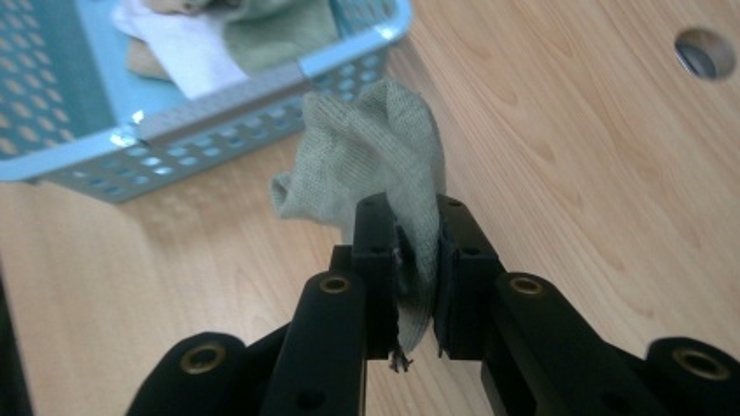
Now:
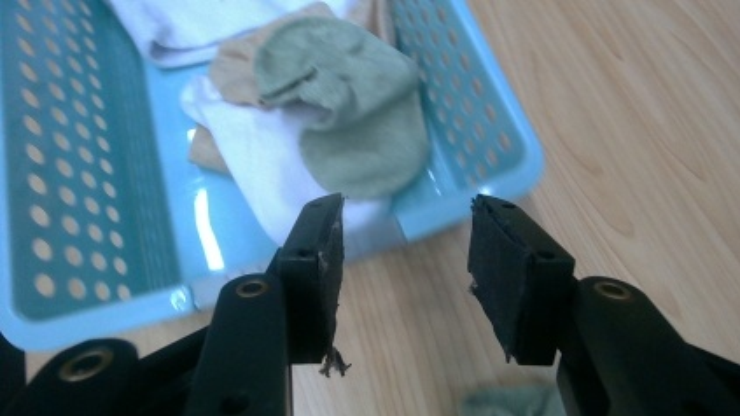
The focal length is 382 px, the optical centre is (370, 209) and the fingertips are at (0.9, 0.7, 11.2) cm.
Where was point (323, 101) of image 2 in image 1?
out of view
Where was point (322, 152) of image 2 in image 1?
[245, 46]
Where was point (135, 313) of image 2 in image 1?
[81, 150]
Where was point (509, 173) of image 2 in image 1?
[387, 23]
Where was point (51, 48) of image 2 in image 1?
out of view
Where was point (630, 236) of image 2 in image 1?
[514, 104]
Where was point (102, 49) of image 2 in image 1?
out of view
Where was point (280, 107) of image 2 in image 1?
[204, 12]
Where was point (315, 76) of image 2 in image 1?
out of view
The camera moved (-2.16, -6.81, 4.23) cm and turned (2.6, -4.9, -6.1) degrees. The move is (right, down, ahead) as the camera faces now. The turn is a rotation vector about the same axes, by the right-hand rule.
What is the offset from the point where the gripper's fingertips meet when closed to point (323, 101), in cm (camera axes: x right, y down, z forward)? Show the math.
In image 1: out of view, so can't triangulate
Depth by eye ~ 17.5 cm
Right of the camera = (x - centre x) * depth / focal length = (323 - 370) * 17.5 / 382 = -2.2 cm
Down from the camera = (y - centre y) * depth / focal length = (101 - 209) * 17.5 / 382 = -4.9 cm
Offset = (right, down, depth) - fingertips = (-2.2, -4.9, 17.5) - (0.9, 0.7, 11.2) = (-3.1, -5.6, 6.3) cm
Would the fingertips close on that exact spot? no
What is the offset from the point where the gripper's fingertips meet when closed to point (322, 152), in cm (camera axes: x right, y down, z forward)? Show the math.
In image 1: (245, 46)
Lens distortion: small
With the camera's turn undone = (245, 46) rotated by (-2.6, 4.9, 6.1) degrees = (298, 59)
Shift in y = 59 - 152 = -93 px
Pixels from centre = 59 - 209 = -150 px
Depth = (focal length * move down - pixels from centre * move ahead) / shift = (382 * (-6.81) - (-150) * 4.23) / (-93) = (-2601.42 - (-634.5)) / (-93) = -1966.92 / (-93) = 21.1 cm
Right of the camera = (x - centre x) * depth / focal length = (322 - 370) * 21.1 / 382 = -2.7 cm
Down from the camera = (y - centre y) * depth / focal length = (152 - 209) * 21.1 / 382 = -3.1 cm
Offset = (right, down, depth) - fingertips = (-2.7, -3.1, 21.1) - (0.9, 0.7, 11.2) = (-3.6, -3.8, 9.9) cm
Would the fingertips close on that exact spot? no
